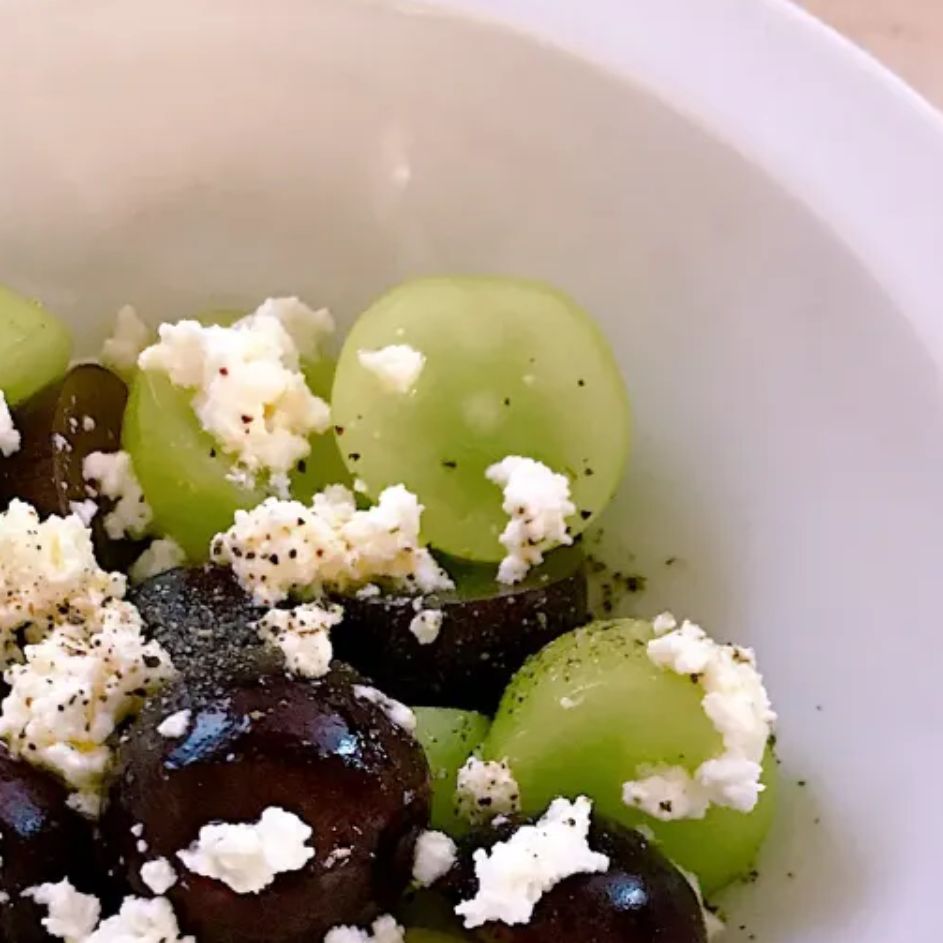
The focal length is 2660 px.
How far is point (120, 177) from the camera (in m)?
0.254
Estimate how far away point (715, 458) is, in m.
0.246
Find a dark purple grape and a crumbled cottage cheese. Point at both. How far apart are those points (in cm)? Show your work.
Dark purple grape: at (259, 773), depth ≈ 20.7 cm
Crumbled cottage cheese: at (329, 546), depth ≈ 22.5 cm
Gap in the image plane ≈ 2.0 cm
Depth gap = 22.5 - 20.7 = 1.8 cm
Total distance = √(gap in the image plane² + depth gap²) = √(2.0² + 1.8²) = 2.7 cm
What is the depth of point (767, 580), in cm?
24.0
